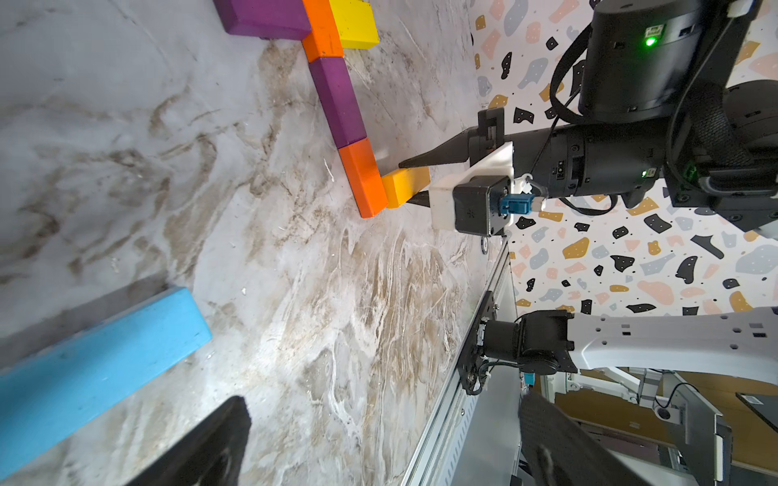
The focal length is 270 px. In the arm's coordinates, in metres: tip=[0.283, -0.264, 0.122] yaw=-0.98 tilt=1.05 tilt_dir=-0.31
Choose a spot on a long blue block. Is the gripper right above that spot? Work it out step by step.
Long blue block: at (97, 366)
Going straight down, the gripper lands at: (232, 357)
Offset right in the picture ≈ -0.058 m
Offset up in the picture ≈ 0.010 m (measured in the arm's xy plane; from this camera angle, the point appears below the landing spot)
Picture right, in the arm's axes = (cos(yaw), sin(yaw)) = (cos(-0.98), sin(-0.98)) = (0.557, -0.830)
Picture up, in the arm's axes = (-sin(yaw), cos(yaw)) = (0.830, 0.557)
Move = offset right · picture right + offset up · picture up = -0.058 · (0.557, -0.830) + 0.010 · (0.830, 0.557) = (-0.024, 0.054) m
New position = tip + move = (0.283, -0.264) + (-0.024, 0.054) = (0.259, -0.210) m
Distance to move = √((-0.024)² + 0.054²) = 0.059 m
Lined up (within 0.02 m)? 0.059 ≥ 0.02, so no
